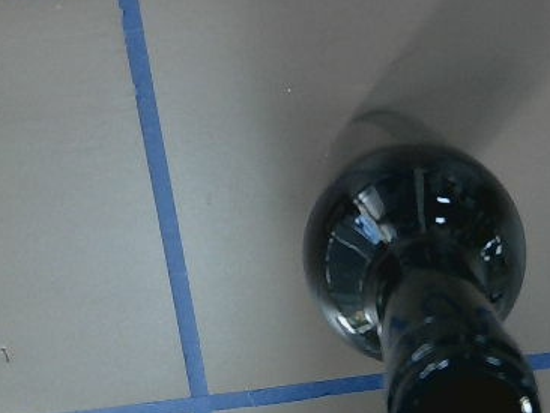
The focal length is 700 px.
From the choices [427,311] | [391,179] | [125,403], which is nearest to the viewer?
[427,311]

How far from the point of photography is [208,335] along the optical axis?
0.40 metres

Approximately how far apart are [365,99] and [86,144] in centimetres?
14.8

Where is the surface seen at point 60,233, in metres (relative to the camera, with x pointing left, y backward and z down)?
(0.114, -0.390, 0.014)

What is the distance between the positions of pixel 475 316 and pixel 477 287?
0.03 m

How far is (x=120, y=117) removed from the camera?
372 mm

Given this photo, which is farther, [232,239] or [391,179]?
[232,239]

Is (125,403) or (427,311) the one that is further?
(125,403)

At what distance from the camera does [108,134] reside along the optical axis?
14.75 inches

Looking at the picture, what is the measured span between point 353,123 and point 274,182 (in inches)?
2.07

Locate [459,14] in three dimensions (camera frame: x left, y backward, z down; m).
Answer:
(-0.093, -0.343, -0.098)

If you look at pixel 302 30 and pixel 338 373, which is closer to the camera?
pixel 302 30

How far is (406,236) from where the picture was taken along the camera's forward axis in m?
0.20

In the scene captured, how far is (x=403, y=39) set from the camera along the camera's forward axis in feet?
1.14

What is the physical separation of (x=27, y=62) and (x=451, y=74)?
216 mm

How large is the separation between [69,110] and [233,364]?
16.3cm

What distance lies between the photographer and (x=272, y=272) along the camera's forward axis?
384mm

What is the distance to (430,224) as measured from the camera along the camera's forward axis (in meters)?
0.20

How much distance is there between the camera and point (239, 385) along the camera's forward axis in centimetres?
40.1

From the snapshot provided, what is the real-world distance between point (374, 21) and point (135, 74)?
12.5cm

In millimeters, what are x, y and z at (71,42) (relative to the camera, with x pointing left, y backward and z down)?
(102, -365, -83)

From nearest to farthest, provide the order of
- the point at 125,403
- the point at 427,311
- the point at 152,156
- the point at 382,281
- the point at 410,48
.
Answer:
the point at 427,311 → the point at 382,281 → the point at 410,48 → the point at 152,156 → the point at 125,403

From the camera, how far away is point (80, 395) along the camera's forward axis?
411mm
